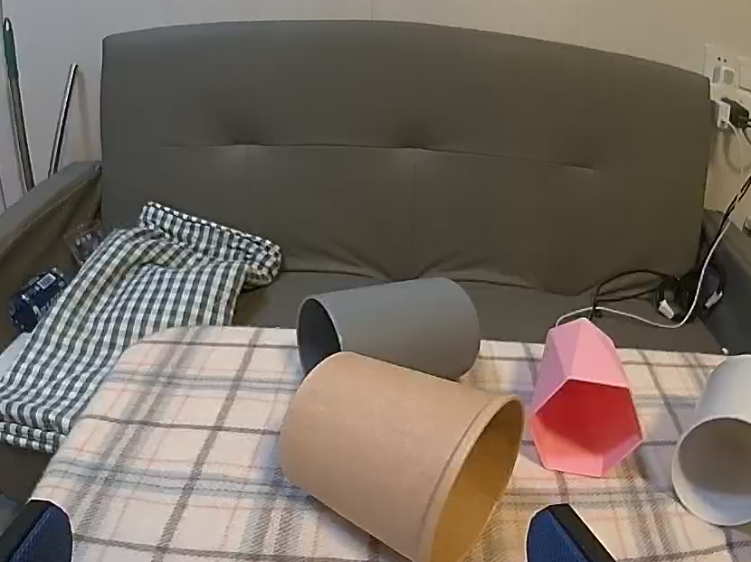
Input: Which direction, left or right, in the image should the white cup at <727, 471> be carried to place it onto the brown paper cup at <410, 454>?
Output: Left
Input: Working left-to-right across the frame, which of the brown paper cup at <410, 454> and the white cup at <727, 471> gets handled last, the brown paper cup at <410, 454> or the white cup at <727, 471>?
Output: The white cup
Input: Suppose the lens faces south horizontally: is the checked cloth at <169, 271> more to the west or east of the image centre?
Output: East
Input: Pushing the checked cloth at <169, 271> from its left side in the image, would it travel toward the middle or the edge of the photo?
Output: The middle
